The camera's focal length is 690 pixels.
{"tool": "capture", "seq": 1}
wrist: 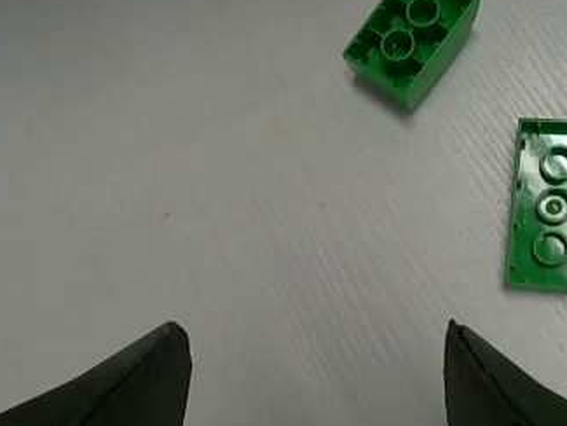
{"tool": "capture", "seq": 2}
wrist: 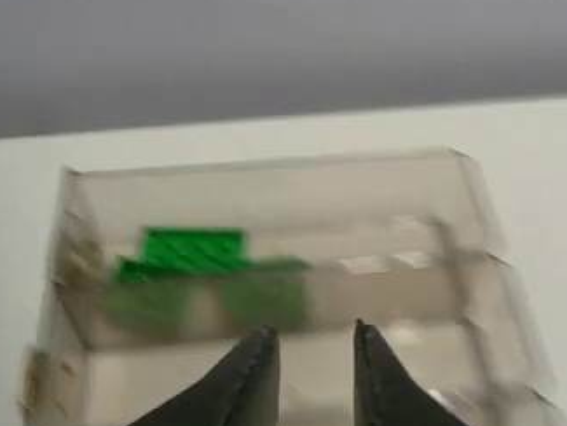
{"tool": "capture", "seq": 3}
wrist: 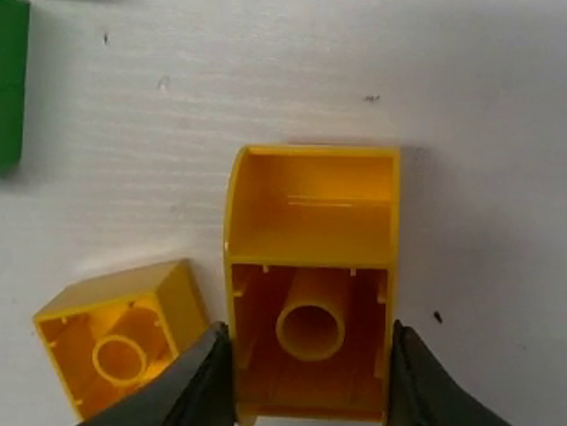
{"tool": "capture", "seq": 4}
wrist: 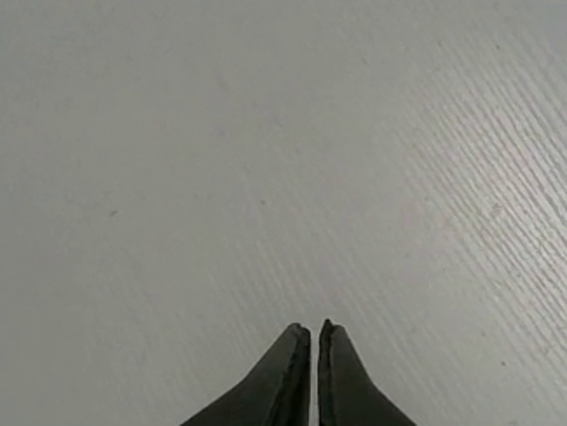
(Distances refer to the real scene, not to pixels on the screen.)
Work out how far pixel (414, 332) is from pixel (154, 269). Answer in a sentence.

I'd say 120 millimeters.

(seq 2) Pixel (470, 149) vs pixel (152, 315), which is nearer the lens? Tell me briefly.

pixel (152, 315)

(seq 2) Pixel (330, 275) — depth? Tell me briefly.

Around 332 millimeters.

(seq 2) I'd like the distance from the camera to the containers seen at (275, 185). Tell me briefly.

About 400 millimeters from the camera.

